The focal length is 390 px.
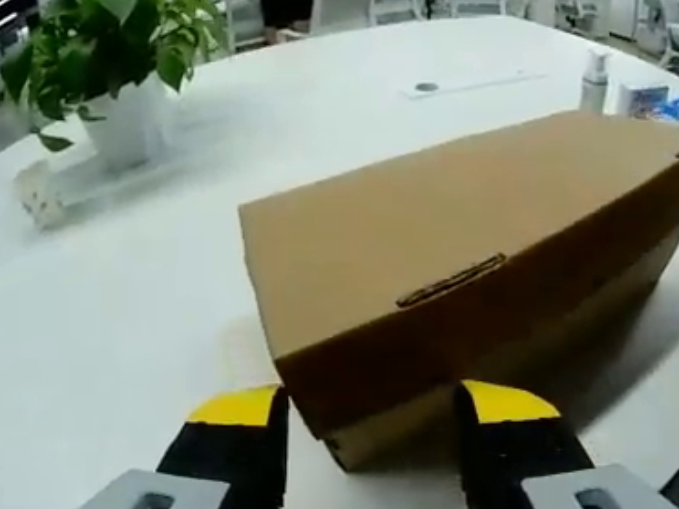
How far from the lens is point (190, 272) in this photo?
1.097 ft

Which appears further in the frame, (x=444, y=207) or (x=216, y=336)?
(x=216, y=336)

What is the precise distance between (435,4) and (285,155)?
13.049ft

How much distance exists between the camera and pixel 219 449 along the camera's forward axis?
3.12 inches

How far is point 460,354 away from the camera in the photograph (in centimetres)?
11.6

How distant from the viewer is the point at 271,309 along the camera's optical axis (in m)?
0.124

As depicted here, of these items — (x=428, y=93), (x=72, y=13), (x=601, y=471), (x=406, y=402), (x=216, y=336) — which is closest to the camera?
(x=601, y=471)

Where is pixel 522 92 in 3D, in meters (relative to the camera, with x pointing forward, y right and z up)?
(0.544, 0.301, 0.265)

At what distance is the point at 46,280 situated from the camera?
0.356m

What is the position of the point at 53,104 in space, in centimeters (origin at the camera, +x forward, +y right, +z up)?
(38.9, -39.7, 18.7)

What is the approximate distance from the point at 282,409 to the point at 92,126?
54.3 cm

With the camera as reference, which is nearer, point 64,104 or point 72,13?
point 72,13

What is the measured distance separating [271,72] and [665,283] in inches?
31.93

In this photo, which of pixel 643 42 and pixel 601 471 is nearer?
pixel 601 471

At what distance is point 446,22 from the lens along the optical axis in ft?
3.303

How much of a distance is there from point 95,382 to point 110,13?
14.56 inches

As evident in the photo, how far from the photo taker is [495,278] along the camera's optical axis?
0.366ft

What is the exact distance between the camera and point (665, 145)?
6.13 inches

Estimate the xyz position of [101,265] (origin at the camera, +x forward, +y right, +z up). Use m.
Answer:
(0.360, -0.258, -0.018)

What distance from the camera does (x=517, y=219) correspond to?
0.131 metres

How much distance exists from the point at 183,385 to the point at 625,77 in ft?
2.970

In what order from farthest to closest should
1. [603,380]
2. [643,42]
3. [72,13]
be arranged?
[643,42] > [72,13] > [603,380]
